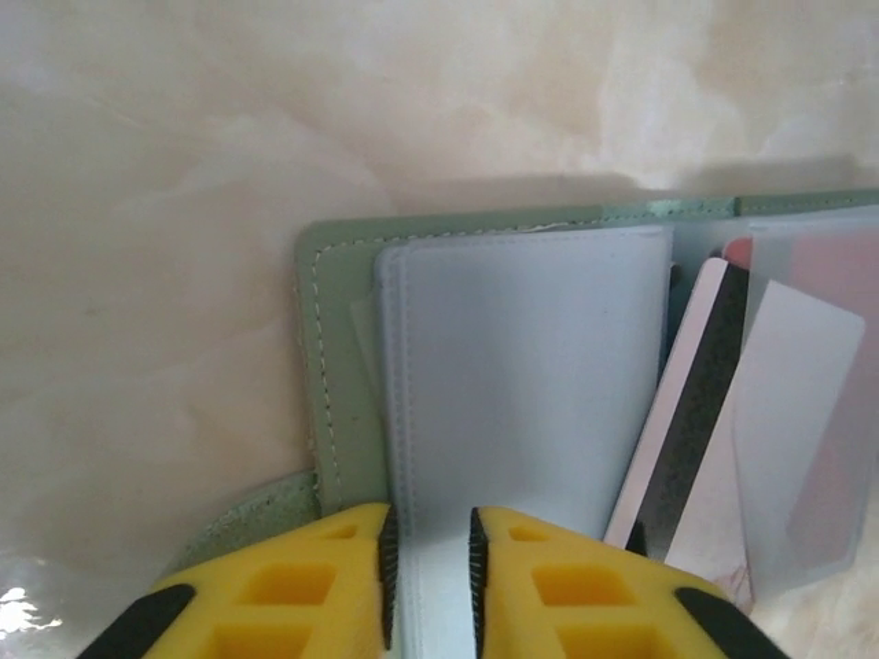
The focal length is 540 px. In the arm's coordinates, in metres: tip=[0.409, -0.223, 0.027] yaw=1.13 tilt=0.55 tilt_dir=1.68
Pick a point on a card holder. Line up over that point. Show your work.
Card holder: at (328, 357)
Where the gripper would land: (425, 521)
Gap right in the picture ≈ -0.015 m
Gap up in the picture ≈ 0.030 m
Picture right, in the arm's axes = (cos(yaw), sin(yaw)) = (cos(1.13), sin(1.13)) = (0.427, 0.904)
Picture up, in the arm's axes = (-sin(yaw), cos(yaw)) = (-0.904, 0.427)
Move = gap right · picture right + gap up · picture up = -0.015 · (0.427, 0.904) + 0.030 · (-0.904, 0.427) = (-0.034, -0.001) m
Target = tip + move = (0.409, -0.223) + (-0.034, -0.001) = (0.375, -0.224) m
Length of the move = √((-0.034)² + (-0.001)²) = 0.034 m
Lined up to begin with (within 0.02 m)? 0.034 ≥ 0.02, so no
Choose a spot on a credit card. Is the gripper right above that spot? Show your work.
Credit card: at (687, 412)
Where the gripper would land: (425, 521)
Gap right in the picture ≈ 0.053 m
Gap up in the picture ≈ 0.016 m
Picture right, in the arm's axes = (cos(yaw), sin(yaw)) = (cos(1.13), sin(1.13)) = (0.427, 0.904)
Picture up, in the arm's axes = (-sin(yaw), cos(yaw)) = (-0.904, 0.427)
Move = gap right · picture right + gap up · picture up = 0.053 · (0.427, 0.904) + 0.016 · (-0.904, 0.427) = (0.008, 0.055) m
Target = tip + move = (0.409, -0.223) + (0.008, 0.055) = (0.417, -0.168) m
Length of the move = √(0.008² + 0.055²) = 0.056 m
Lined up (within 0.02 m)? 0.056 ≥ 0.02, so no
